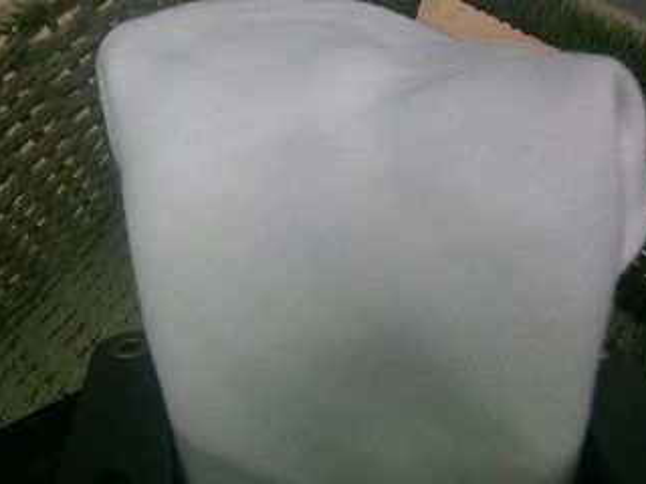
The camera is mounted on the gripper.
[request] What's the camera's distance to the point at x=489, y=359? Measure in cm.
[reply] I'd say 5.5 cm.
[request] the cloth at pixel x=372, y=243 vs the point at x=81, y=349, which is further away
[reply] The point at x=81, y=349 is the farther one.
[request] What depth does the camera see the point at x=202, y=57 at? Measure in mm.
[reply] It's 68 mm away.
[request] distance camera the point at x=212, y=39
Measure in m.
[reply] I'd say 0.072 m.
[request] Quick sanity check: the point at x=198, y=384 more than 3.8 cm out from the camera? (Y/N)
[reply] Y
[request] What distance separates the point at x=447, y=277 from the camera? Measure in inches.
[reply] Maybe 2.1 in.
